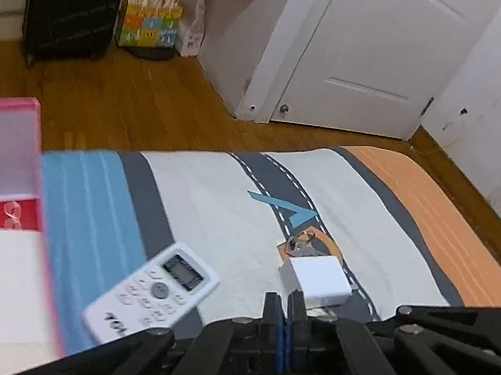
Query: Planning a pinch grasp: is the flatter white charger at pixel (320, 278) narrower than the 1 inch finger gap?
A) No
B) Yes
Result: A
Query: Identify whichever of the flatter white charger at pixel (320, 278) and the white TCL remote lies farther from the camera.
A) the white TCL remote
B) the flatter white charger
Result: B
